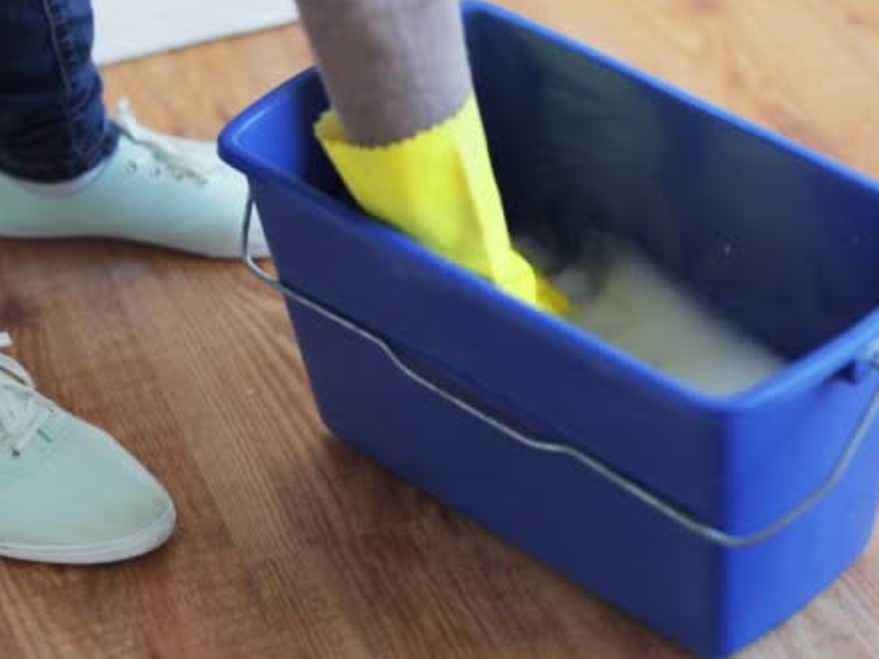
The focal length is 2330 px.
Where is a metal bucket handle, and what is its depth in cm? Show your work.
Pixel: (578, 452)
Edges: (248, 266), (824, 494)
Size in pixels = sqrt((824 - 248)^2 + (494 - 266)^2) = 619 px
Real size ≈ 40.8 cm
Distance = focal length * real size / size in pixels = 2330 * 40.8 / 619 = 153.6 cm
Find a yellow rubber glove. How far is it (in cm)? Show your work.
Pixel: (442, 198)
Edges: (326, 112), (570, 306)
Size in pixels = sqrt((570 - 326)^2 + (306 - 112)^2) = 312 px
Real size ≈ 21.1 cm
Distance = focal length * real size / size in pixels = 2330 * 21.1 / 312 = 157.6 cm
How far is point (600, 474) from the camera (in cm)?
158.4
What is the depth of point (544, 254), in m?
1.83
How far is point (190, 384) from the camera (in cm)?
191.1
